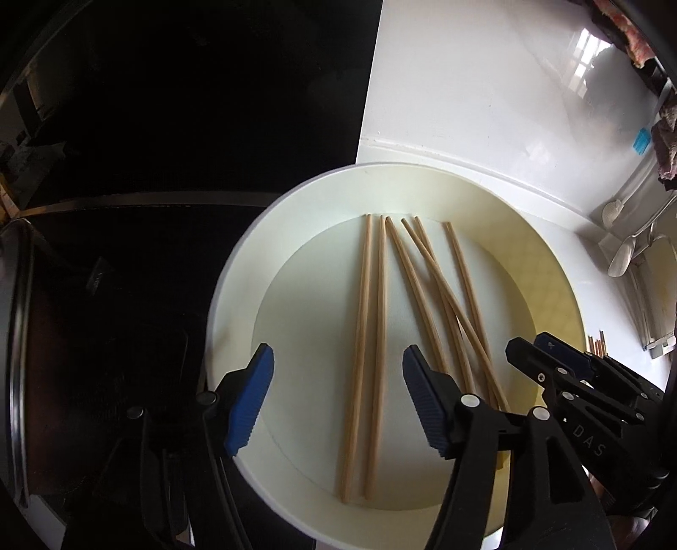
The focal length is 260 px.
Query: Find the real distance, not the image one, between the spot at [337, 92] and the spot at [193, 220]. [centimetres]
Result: 20 cm.
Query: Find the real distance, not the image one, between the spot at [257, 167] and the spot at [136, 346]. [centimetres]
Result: 21 cm.
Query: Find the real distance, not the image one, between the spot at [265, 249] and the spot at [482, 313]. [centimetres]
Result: 19 cm.
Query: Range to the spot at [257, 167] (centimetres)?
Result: 23 cm.
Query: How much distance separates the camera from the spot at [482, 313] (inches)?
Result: 8 in.
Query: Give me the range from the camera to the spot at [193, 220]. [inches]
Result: 10 in.
